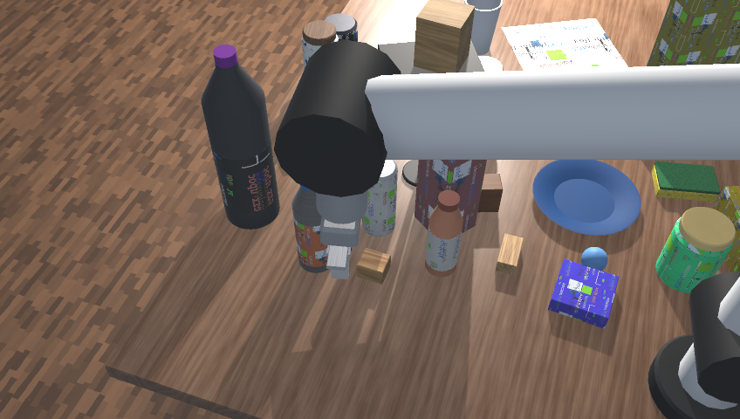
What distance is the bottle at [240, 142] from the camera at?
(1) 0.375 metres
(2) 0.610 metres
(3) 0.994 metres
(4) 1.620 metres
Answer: 3
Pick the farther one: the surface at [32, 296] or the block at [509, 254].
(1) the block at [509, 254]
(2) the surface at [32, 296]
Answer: 2
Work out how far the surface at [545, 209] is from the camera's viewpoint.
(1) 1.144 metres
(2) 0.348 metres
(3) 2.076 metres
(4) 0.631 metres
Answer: 1
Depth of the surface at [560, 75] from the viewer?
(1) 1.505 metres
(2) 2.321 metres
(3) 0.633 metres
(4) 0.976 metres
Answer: 3
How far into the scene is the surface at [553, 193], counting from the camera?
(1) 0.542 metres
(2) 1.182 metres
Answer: 2
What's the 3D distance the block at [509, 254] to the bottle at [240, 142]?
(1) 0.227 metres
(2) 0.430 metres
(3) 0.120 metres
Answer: 2
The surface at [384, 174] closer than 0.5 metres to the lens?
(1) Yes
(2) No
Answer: 2
